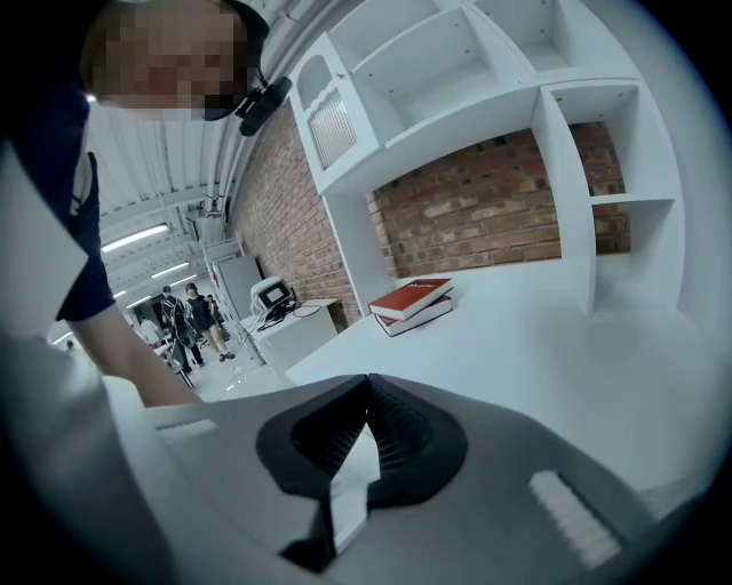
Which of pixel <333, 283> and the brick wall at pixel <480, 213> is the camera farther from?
Pixel <333, 283>
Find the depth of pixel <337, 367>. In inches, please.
16.6 in
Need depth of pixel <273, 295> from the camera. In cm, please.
125.4 cm
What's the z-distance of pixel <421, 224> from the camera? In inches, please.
27.7 in
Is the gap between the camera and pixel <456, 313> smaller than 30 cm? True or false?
False
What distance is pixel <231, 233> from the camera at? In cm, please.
289.4 cm
